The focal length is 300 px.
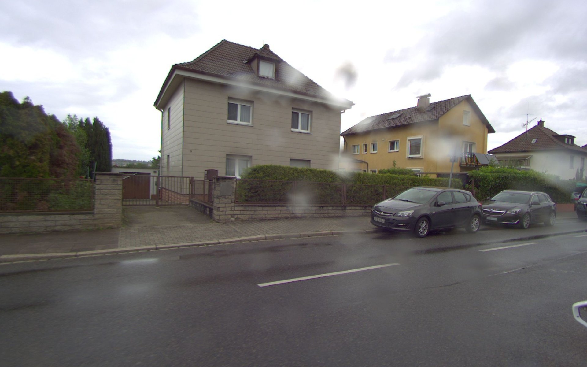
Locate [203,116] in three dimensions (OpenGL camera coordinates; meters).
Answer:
(-4.62, 3.33, -15.06)

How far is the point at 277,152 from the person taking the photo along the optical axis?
1720 centimetres

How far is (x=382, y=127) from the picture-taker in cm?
3009

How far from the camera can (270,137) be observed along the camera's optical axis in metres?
16.9

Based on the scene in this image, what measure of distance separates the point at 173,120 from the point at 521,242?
1623 cm

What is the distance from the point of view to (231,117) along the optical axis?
52.9ft

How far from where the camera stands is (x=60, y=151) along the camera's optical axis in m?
8.62

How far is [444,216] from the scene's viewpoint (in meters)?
9.78

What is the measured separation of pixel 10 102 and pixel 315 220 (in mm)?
8956

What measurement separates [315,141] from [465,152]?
18.1m

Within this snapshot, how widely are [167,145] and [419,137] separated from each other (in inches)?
817

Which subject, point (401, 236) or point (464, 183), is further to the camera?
point (464, 183)

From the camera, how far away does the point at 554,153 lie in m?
37.3

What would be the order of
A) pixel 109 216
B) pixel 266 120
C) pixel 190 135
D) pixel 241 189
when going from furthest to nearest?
pixel 266 120
pixel 190 135
pixel 241 189
pixel 109 216

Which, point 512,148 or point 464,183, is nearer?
point 464,183

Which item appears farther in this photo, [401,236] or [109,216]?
[401,236]

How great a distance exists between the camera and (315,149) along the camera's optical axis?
18.5 m

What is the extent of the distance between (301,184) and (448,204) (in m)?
5.20

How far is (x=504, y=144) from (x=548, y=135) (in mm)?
4904

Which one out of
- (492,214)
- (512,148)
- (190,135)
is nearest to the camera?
(492,214)

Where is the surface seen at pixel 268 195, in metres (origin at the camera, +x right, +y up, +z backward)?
(-1.02, -0.35, -11.24)

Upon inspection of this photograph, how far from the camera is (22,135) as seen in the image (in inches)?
288

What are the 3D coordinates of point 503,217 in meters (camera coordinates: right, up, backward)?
(8.40, -1.24, -12.18)
